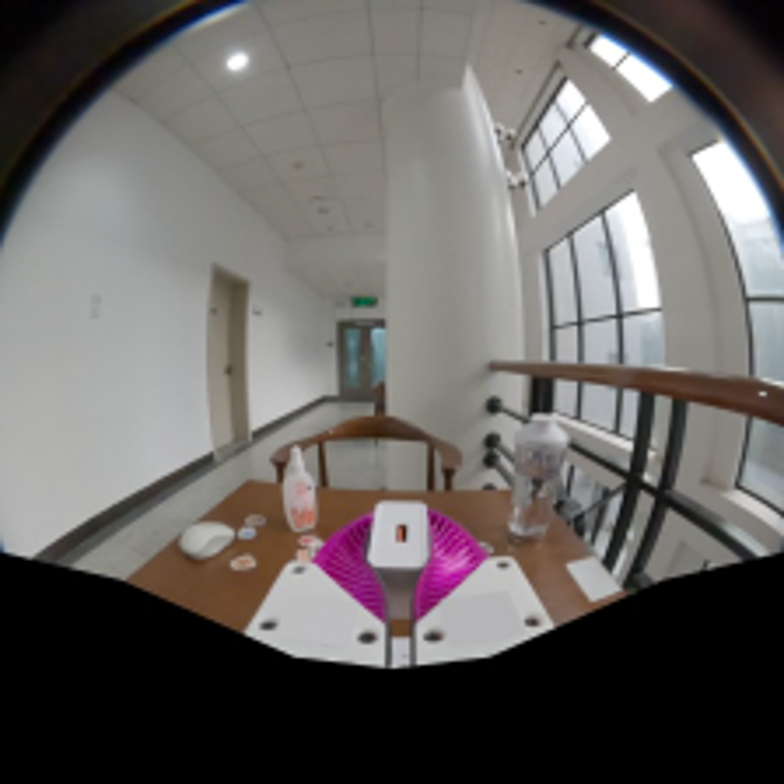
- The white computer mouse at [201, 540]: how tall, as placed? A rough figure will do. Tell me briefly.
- It stands 4 centimeters high.
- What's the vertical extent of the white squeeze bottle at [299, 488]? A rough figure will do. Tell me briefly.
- It's 13 centimeters tall.
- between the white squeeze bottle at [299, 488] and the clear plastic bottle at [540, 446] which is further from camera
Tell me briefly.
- It's the white squeeze bottle.
